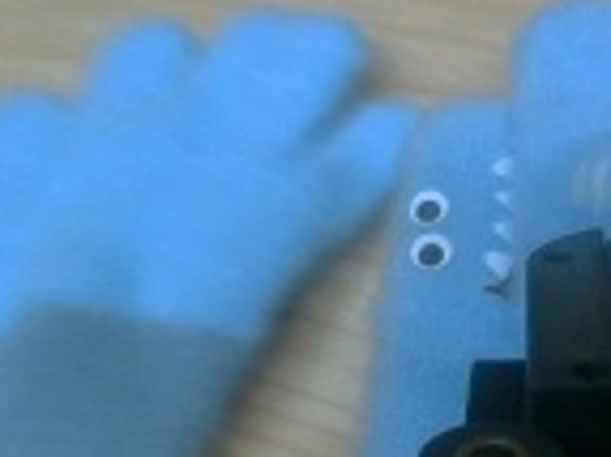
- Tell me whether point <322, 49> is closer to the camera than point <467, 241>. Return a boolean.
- false
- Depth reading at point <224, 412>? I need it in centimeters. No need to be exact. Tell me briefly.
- About 16 cm from the camera.
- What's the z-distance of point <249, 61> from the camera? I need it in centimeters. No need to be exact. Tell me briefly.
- 18 cm, roughly.
